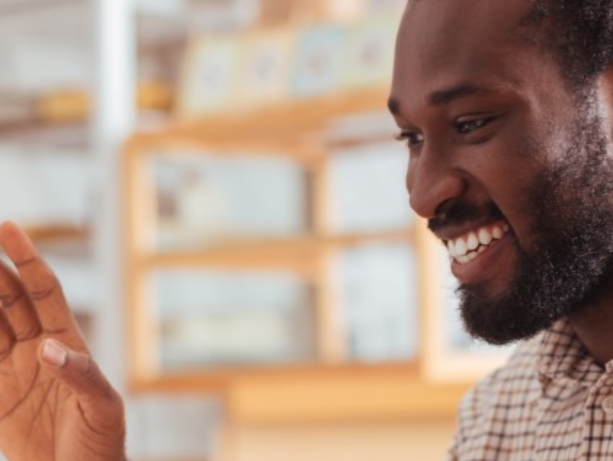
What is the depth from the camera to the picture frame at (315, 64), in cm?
293.8
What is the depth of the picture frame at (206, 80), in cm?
309.4
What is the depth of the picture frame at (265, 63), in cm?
301.8
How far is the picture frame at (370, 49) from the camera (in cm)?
285.5
